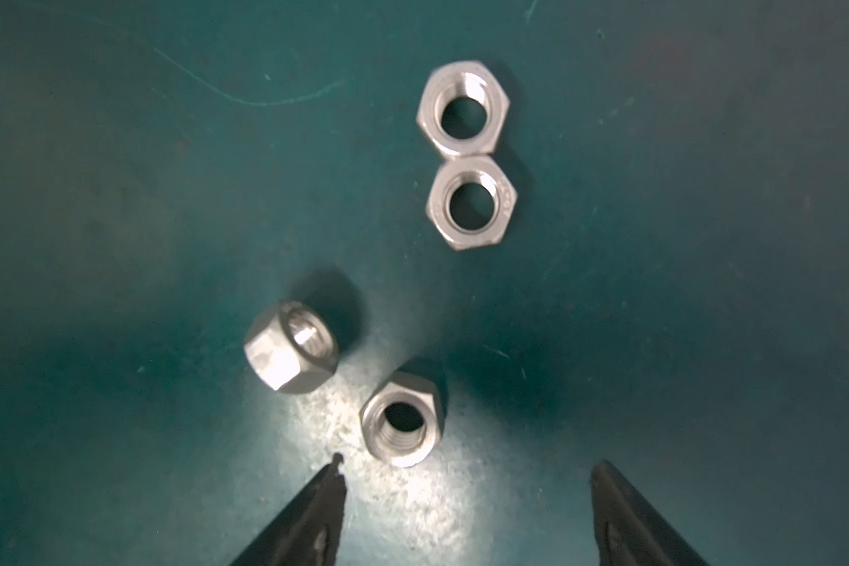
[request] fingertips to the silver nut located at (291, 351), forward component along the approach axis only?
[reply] 1.4 cm
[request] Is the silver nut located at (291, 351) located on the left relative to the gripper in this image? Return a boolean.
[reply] True
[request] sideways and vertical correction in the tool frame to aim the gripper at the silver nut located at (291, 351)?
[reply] Left by 4.5 cm, up by 3.2 cm
